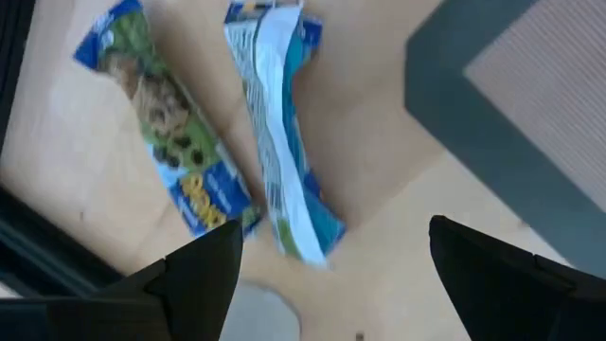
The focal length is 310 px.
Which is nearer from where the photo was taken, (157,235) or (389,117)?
(389,117)

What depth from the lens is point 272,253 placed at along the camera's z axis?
0.20m

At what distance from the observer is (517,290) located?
67 millimetres

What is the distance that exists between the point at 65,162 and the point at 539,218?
28.2 cm

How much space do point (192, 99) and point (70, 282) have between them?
0.18 metres

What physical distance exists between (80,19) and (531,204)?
0.808ft

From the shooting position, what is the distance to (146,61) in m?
0.14

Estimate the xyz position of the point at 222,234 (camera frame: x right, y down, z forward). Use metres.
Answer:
(-0.025, 0.018, 0.091)

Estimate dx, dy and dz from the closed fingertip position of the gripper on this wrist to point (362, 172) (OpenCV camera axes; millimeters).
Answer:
(20, -19, 51)

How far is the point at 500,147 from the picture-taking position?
5.52 inches

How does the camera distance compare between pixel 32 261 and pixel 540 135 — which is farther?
pixel 32 261

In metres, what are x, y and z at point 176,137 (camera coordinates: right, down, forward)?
(-0.061, -0.017, 0.145)

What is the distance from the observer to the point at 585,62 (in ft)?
0.39

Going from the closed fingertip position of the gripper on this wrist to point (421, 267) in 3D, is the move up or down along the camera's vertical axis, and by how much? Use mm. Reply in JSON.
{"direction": "down", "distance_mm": 36}

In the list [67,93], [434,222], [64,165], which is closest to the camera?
[434,222]

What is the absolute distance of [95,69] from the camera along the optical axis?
140 millimetres

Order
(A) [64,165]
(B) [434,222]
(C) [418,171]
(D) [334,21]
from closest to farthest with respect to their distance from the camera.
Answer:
(B) [434,222] → (D) [334,21] → (C) [418,171] → (A) [64,165]

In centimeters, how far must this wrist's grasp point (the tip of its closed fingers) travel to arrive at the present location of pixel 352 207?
6.4

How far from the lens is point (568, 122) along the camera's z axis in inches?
5.11

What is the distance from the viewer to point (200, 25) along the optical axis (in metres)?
0.15

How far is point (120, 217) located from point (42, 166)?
0.06 m

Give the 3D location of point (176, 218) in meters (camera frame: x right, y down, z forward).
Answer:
(-0.085, 0.030, 0.202)

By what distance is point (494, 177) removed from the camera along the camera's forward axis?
0.15 metres

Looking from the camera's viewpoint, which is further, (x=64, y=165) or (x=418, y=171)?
(x=64, y=165)

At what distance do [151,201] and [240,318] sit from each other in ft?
0.31

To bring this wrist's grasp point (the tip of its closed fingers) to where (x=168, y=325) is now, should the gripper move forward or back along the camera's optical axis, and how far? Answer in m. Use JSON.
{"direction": "back", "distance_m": 0.049}

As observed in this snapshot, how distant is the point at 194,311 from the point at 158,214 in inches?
6.01
